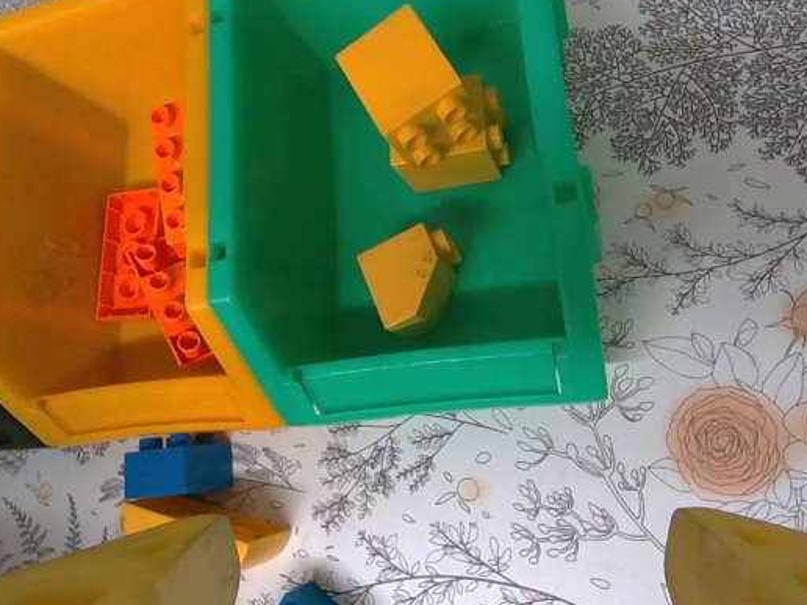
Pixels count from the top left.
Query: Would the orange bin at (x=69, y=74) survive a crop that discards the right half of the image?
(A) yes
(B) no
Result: A
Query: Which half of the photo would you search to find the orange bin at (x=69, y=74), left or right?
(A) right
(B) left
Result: B
